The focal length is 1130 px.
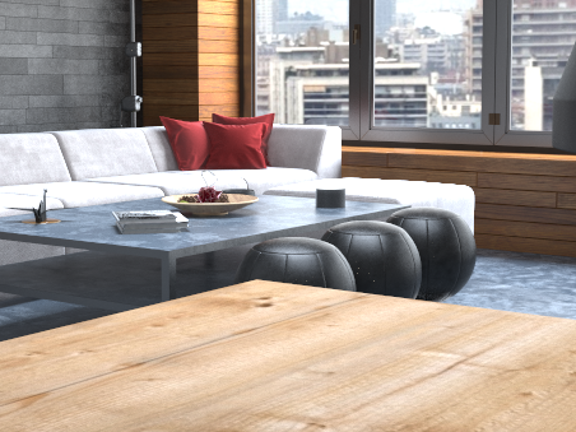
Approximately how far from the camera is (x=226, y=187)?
6040 millimetres

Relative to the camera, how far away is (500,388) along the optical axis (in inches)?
36.1

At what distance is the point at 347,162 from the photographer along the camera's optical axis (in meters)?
7.01

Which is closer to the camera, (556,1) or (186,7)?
(556,1)

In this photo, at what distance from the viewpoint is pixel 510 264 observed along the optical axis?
5.99 metres

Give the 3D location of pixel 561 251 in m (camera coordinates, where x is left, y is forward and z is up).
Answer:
(-1.51, 6.27, -0.20)

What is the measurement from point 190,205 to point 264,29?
3.66 m

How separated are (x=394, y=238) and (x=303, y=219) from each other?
521 mm

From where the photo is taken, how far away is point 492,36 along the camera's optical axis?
22.5ft

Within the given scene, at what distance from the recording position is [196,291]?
3.94 metres

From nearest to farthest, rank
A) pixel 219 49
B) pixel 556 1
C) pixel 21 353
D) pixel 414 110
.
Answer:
pixel 21 353 < pixel 556 1 < pixel 414 110 < pixel 219 49

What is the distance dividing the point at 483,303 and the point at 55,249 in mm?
1906

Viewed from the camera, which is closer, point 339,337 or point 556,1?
point 339,337

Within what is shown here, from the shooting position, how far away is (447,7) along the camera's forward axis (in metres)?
7.03

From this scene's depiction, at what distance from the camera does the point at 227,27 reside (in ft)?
25.7

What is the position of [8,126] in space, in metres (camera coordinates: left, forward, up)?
(1.72, 6.93, 0.55)

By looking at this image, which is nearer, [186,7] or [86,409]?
[86,409]

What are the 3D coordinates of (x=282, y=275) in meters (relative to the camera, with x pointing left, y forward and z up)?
(0.02, 3.49, -0.18)

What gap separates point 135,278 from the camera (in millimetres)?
4186

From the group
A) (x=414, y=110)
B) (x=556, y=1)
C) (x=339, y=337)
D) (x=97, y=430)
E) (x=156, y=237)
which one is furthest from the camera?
(x=414, y=110)

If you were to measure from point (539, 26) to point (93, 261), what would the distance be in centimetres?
339

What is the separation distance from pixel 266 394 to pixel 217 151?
231 inches

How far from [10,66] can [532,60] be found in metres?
3.17
